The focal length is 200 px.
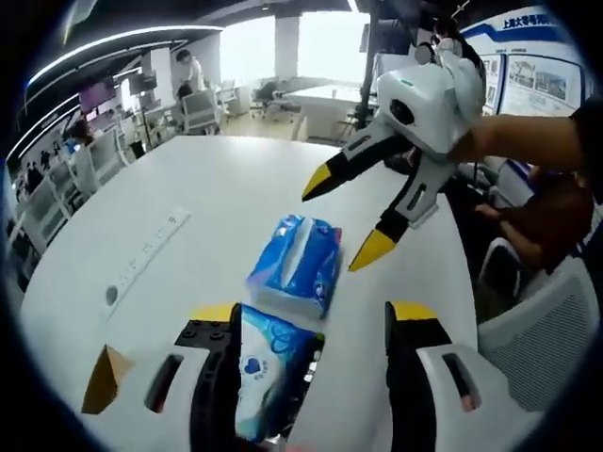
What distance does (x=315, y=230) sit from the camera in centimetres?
26.8

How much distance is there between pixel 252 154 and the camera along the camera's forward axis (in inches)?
22.98

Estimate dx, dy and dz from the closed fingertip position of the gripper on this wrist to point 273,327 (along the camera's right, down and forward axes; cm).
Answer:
(-3.3, 5.6, 4.7)

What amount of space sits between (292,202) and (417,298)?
0.295 metres

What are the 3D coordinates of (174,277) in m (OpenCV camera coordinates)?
(-0.218, 0.096, 0.257)

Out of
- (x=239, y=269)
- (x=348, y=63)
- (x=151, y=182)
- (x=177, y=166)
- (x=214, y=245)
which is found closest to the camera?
(x=239, y=269)

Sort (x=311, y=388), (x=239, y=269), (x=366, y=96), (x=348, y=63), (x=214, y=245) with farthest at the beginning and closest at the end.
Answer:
(x=348, y=63) → (x=366, y=96) → (x=214, y=245) → (x=239, y=269) → (x=311, y=388)

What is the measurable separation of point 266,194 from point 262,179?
0.216ft

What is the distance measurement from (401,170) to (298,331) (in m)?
0.520

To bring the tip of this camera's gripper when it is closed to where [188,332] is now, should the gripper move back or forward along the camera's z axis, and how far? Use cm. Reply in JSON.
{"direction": "back", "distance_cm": 5.8}

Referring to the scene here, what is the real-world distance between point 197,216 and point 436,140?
0.415m

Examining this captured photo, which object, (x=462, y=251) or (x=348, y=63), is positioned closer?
(x=462, y=251)

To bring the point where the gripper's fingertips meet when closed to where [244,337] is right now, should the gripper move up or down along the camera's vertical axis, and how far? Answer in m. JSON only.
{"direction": "down", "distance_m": 0.059}

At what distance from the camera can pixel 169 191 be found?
0.431 m

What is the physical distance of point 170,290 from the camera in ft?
0.781

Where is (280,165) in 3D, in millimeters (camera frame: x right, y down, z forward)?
(-82, -144, 532)

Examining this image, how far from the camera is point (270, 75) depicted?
372.0 cm

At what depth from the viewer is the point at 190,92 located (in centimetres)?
206.6

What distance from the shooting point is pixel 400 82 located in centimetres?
10.6

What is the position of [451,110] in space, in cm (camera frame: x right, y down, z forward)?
(9.9, -7.5, 9.8)

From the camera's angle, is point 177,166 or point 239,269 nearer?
point 239,269

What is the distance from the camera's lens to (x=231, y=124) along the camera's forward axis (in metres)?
3.566

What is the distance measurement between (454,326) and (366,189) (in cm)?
35.2

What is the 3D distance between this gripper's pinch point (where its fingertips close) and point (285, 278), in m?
0.095

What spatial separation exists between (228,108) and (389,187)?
4.584 meters

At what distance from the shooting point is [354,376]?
17.4 cm

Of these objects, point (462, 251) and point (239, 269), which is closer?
point (239, 269)
